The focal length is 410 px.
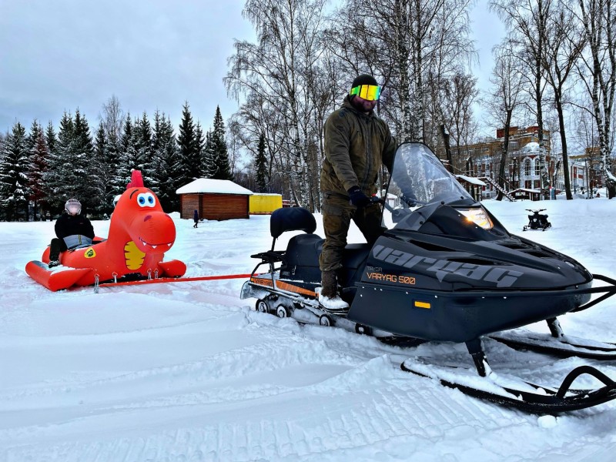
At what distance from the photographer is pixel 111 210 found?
1242 inches

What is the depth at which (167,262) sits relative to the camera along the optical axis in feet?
19.9

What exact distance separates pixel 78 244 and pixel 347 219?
16.1 ft

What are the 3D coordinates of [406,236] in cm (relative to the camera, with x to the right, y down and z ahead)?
(63, 4, 258)

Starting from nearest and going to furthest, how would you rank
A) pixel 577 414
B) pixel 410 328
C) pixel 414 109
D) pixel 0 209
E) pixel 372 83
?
pixel 577 414 < pixel 410 328 < pixel 372 83 < pixel 414 109 < pixel 0 209

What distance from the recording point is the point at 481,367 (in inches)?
84.2

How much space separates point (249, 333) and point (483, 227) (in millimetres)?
1898

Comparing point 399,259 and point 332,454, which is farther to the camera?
point 399,259

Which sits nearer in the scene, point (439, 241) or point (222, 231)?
point (439, 241)

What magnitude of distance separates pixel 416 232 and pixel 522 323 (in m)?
0.78

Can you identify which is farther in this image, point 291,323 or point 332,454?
point 291,323

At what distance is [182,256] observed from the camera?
8570mm

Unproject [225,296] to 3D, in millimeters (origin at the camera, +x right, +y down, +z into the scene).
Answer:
(-982, 779, 4875)

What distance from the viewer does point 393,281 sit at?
2.50 m

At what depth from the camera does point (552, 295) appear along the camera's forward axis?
1961 millimetres

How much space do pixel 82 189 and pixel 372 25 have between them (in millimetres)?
27752

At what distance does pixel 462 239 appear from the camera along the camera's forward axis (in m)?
2.38

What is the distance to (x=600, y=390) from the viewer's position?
1.75m

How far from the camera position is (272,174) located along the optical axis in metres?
42.5

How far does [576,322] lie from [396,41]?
986 centimetres

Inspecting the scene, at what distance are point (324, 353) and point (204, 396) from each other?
85 cm

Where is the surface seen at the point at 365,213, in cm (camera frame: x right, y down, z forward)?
(45, -14, 318)

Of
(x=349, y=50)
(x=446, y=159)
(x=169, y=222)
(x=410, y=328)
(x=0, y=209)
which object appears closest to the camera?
(x=410, y=328)
